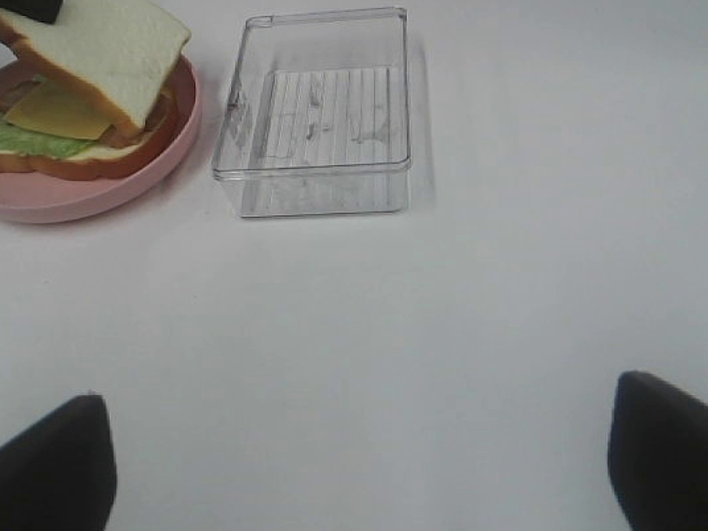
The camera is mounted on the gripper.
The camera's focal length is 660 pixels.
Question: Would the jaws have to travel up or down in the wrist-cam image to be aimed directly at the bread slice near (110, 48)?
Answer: In the camera picture, the vertical way to aim at the bread slice near (110, 48) is up.

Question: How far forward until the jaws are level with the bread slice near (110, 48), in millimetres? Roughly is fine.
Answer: For the fingertips to be even with the bread slice near (110, 48), the arm must advance 396mm.

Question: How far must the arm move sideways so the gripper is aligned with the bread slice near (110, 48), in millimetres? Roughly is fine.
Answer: Lining my fingers up with the bread slice near (110, 48) takes a sideways move of 162mm to the left.

